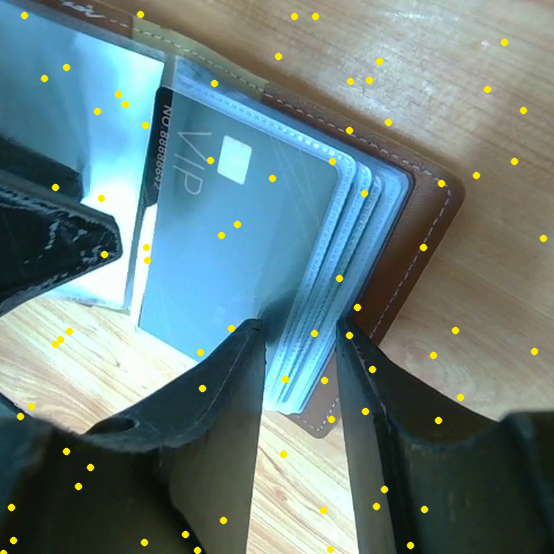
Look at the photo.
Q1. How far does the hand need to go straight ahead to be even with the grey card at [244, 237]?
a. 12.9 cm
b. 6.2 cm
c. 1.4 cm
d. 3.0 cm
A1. c.

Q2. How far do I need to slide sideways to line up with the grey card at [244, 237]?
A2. 1.1 cm to the left

